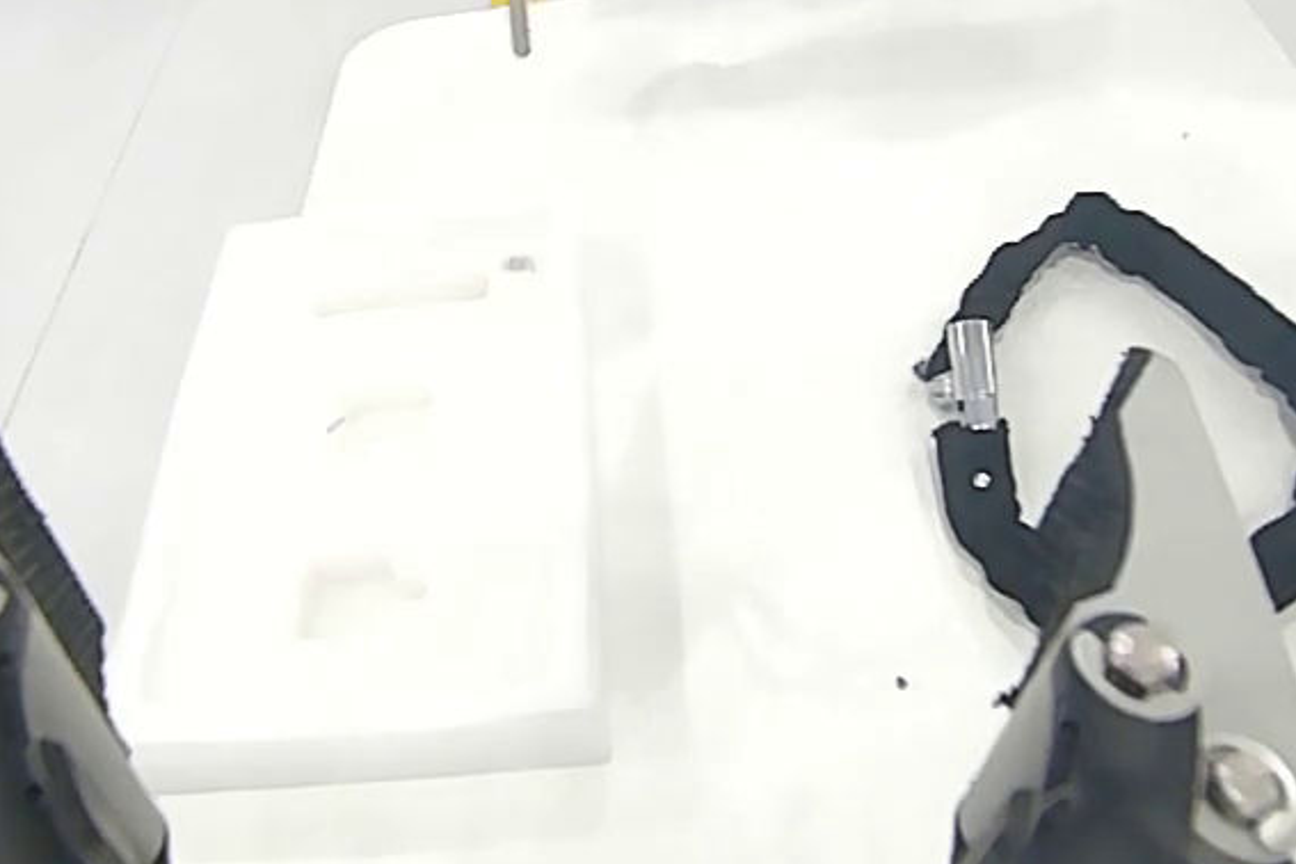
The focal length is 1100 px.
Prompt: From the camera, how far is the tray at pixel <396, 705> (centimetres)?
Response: I'd say 41.6 cm.

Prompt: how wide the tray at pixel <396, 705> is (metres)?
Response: Best guess: 0.197 m.

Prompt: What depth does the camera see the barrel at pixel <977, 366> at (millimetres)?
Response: About 476 mm.

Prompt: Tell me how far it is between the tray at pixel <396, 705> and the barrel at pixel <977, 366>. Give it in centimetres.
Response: Around 28.1 cm, point to point.

